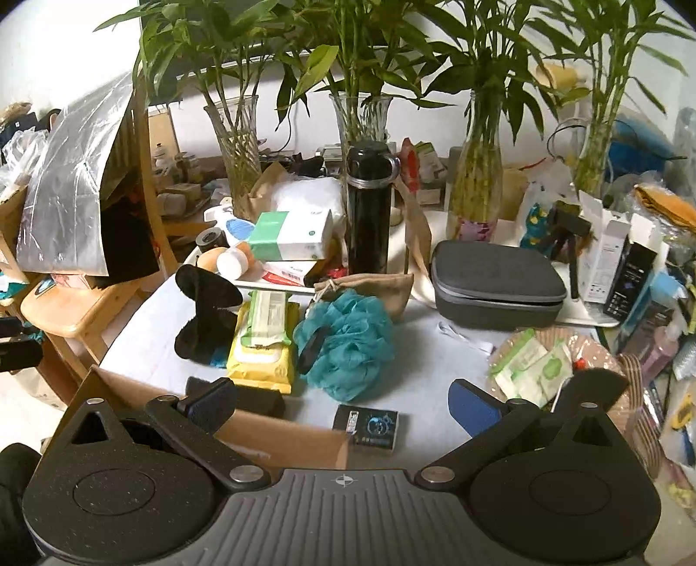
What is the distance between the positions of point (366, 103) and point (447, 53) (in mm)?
176

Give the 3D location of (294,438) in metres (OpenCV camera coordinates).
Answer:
(-0.037, 0.099, 0.223)

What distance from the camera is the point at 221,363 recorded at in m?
0.439

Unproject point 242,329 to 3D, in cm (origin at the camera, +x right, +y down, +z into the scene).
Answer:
(-14.1, 3.7, 43.6)

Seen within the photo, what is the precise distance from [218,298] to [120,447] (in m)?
0.389

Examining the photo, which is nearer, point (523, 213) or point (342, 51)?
point (342, 51)

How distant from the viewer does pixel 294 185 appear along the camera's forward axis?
66.3cm

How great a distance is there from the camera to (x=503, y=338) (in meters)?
0.452

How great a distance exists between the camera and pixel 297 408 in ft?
1.318

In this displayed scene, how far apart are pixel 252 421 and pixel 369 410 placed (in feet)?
0.587

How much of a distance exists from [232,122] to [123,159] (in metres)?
0.369

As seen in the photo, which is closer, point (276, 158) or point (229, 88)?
point (229, 88)

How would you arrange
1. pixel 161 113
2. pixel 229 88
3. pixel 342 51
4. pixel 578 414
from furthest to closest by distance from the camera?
pixel 161 113 → pixel 229 88 → pixel 342 51 → pixel 578 414

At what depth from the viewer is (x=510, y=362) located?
1.285ft

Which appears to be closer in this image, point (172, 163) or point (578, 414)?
point (578, 414)

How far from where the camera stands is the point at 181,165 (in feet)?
3.493

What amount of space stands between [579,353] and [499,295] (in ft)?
0.543

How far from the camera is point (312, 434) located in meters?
0.214

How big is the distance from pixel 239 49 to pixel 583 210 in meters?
0.664

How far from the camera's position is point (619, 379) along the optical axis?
309mm

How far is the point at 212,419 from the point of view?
0.102 m

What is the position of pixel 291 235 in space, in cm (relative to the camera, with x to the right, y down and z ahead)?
(-8.7, -11.1, 52.6)

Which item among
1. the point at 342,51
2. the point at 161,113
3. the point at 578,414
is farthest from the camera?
the point at 161,113
